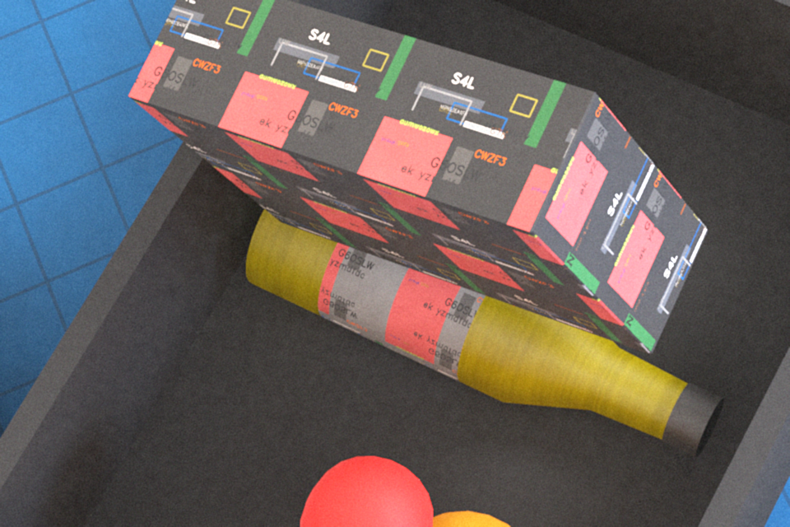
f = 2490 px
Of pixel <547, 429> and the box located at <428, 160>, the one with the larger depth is pixel <547, 429>.
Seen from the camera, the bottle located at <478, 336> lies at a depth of 1.148 meters.
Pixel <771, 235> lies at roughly 1.213 meters from the camera.
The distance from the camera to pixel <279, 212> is 1.153 meters.
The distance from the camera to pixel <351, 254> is 1.167 meters.
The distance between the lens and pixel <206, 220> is 1.167 meters.
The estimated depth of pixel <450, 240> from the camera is 1.034 meters.
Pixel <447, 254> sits 1.068 meters from the camera.
